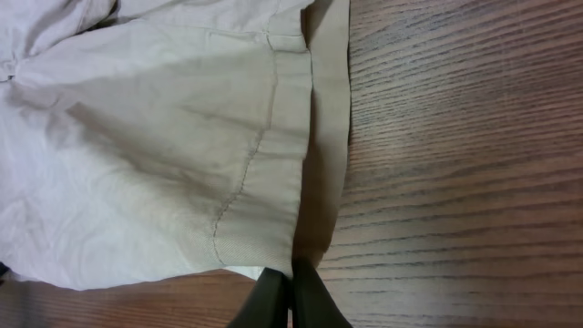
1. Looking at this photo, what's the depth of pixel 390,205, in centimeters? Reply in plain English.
Looking through the camera, pixel 390,205 is about 19.5 centimeters away.
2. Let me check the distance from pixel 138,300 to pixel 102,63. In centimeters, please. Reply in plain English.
Pixel 138,300 and pixel 102,63 are 23.8 centimeters apart.
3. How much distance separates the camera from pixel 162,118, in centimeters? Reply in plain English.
The camera sees pixel 162,118 at a depth of 25.1 centimeters.
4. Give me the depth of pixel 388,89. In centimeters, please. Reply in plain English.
The depth of pixel 388,89 is 18.6 centimeters.
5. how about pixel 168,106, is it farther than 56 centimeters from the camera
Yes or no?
No
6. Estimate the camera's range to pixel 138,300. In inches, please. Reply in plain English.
The distance from the camera to pixel 138,300 is 12.0 inches.
